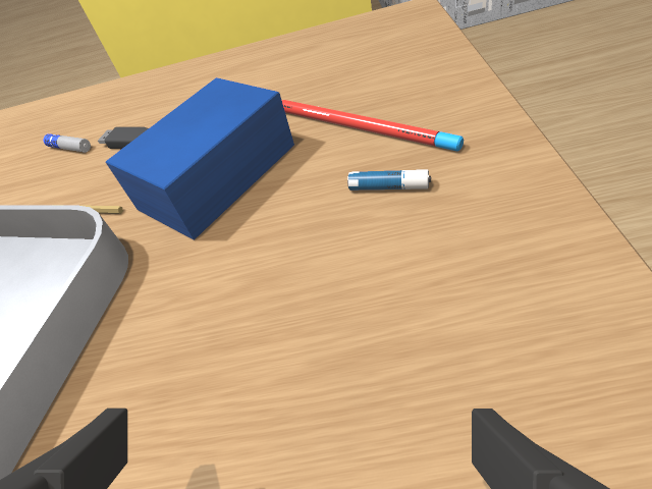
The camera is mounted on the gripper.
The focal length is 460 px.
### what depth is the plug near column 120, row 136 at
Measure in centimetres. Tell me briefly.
Depth: 34.5 centimeters.

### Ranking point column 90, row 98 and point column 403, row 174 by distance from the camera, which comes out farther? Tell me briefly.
Point column 90, row 98 is the more distant one.

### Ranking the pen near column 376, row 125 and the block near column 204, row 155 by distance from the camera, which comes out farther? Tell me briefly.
The farther one is the pen.

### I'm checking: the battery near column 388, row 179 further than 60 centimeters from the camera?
no

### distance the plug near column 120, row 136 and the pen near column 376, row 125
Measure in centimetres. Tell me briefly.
19.4 centimeters or so.

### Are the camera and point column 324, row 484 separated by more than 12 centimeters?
yes

